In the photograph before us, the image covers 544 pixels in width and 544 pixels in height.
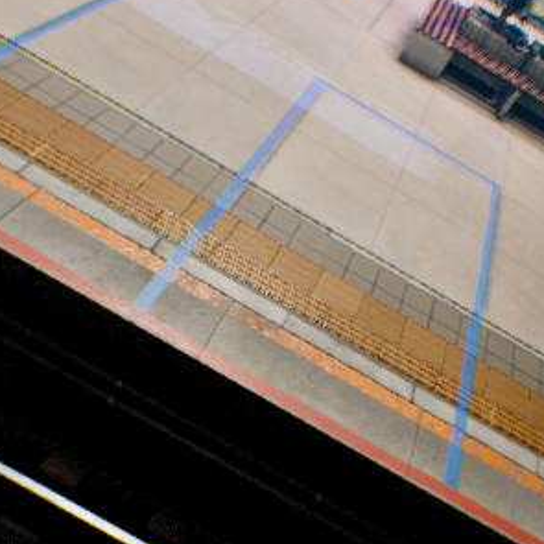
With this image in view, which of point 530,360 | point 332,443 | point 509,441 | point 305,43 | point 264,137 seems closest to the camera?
point 332,443

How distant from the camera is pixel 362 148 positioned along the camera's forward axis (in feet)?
27.3

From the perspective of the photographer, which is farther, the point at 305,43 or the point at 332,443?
the point at 305,43

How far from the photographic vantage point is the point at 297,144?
769cm

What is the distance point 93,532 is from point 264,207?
3.72 meters

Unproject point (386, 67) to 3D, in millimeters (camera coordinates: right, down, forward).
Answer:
(1903, -3349, 10610)

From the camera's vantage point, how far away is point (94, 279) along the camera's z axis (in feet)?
16.2

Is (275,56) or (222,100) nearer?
(222,100)

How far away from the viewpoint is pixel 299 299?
5738 millimetres

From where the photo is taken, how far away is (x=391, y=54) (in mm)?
11122

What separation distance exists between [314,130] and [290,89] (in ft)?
2.90

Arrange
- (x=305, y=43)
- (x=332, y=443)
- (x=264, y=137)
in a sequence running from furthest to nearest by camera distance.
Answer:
(x=305, y=43) → (x=264, y=137) → (x=332, y=443)

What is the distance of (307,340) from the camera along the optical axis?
5.41m

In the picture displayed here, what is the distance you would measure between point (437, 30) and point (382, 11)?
194cm

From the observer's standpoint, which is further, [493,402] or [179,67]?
[179,67]

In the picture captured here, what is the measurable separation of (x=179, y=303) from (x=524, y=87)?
8264 mm

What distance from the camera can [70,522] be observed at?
446 cm

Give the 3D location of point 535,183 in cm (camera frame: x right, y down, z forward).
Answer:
(418, -133, 984)

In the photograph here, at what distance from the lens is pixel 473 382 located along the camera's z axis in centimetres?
591

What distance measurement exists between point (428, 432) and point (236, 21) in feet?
22.8

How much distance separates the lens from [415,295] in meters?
6.54

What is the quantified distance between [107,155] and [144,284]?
5.54 feet

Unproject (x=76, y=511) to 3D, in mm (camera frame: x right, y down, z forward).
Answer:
(-1531, 1877, 4345)
